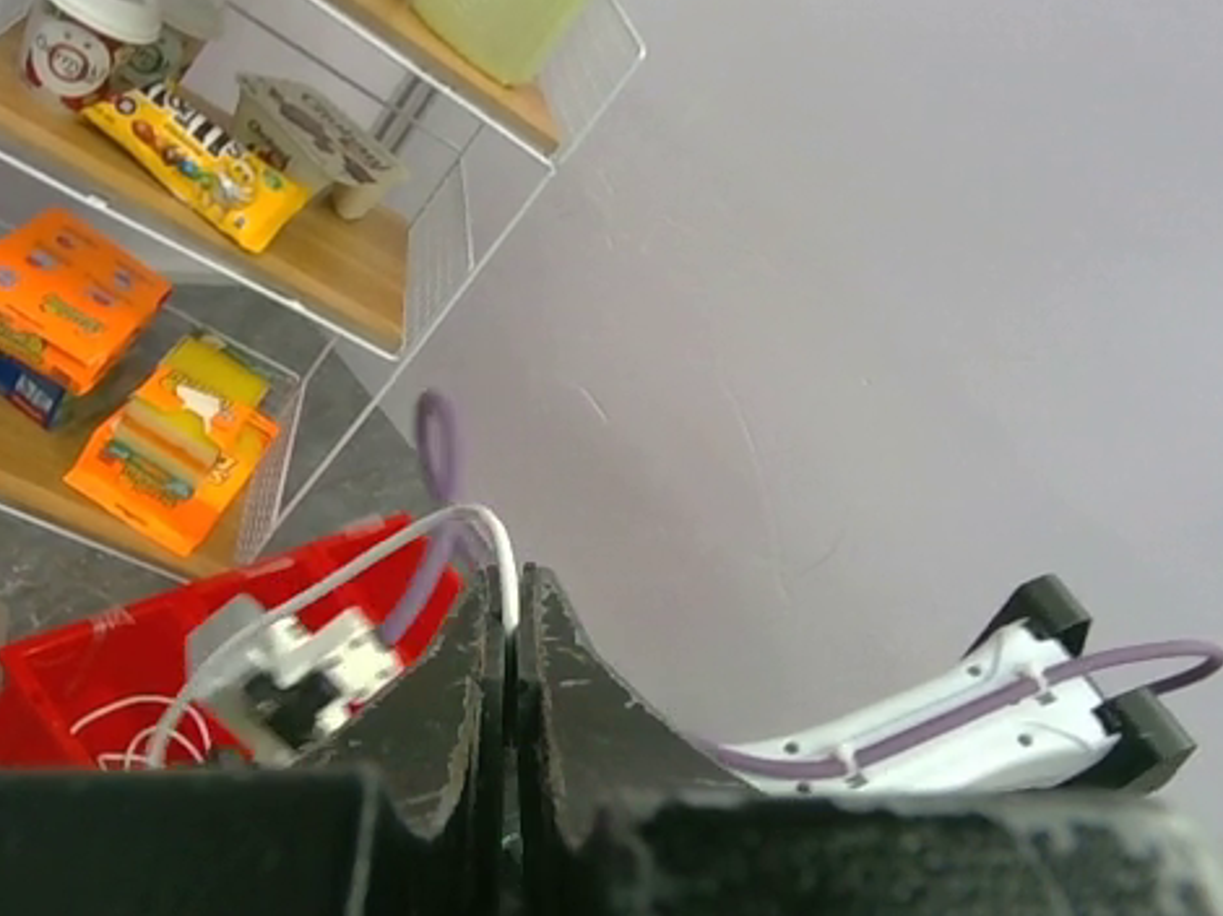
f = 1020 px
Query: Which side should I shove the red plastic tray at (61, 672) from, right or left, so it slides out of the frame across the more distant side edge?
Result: left
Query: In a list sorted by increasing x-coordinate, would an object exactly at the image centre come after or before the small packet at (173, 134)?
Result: after
